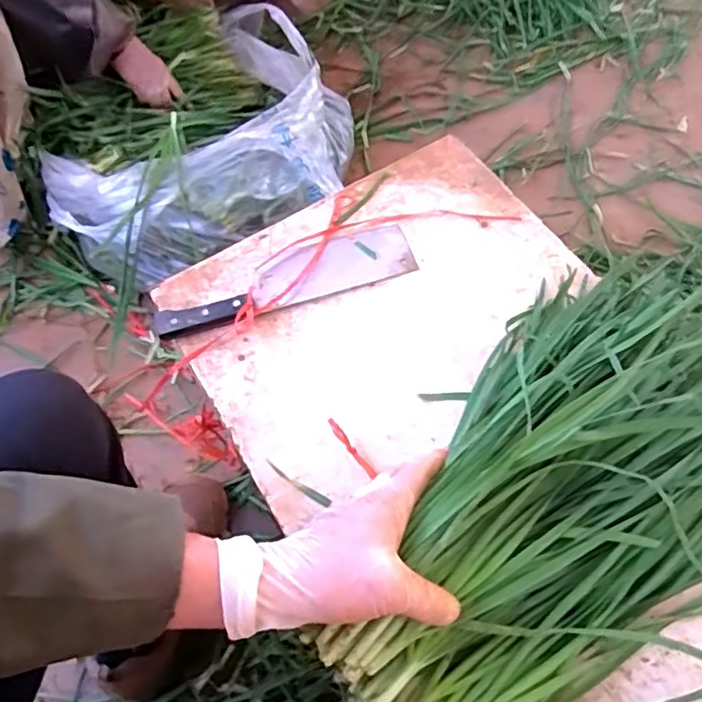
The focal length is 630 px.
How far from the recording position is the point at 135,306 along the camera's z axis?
3.482 ft

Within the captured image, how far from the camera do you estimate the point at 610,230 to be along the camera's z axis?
1073 millimetres

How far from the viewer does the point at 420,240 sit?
0.691m

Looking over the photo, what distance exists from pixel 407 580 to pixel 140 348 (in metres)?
0.773

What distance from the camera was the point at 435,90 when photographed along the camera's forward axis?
1308 mm

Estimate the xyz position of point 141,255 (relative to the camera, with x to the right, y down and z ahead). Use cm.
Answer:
(-32.5, -14.8, 98.6)

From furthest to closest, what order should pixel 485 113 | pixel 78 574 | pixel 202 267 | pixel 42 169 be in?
pixel 485 113
pixel 42 169
pixel 202 267
pixel 78 574

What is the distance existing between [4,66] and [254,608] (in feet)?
3.059

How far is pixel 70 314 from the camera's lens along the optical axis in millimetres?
1103

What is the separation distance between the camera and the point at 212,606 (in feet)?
1.228

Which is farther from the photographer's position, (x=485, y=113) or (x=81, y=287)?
(x=485, y=113)

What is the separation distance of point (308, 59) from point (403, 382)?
81.9cm

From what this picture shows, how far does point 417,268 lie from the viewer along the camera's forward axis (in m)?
0.674

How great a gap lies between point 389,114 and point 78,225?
0.648m

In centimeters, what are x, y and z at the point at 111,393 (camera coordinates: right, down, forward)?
(-38.3, 6.8, 101.6)

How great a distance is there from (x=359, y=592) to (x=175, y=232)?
0.690 m

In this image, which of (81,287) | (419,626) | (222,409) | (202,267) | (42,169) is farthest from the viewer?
(81,287)

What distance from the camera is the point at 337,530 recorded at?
404mm

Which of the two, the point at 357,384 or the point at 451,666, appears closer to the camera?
the point at 451,666

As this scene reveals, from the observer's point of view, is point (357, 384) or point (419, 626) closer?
point (419, 626)

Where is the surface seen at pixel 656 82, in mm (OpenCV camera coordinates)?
(609, -535, 1228)

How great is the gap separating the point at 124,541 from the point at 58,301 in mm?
868

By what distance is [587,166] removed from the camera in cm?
114.7
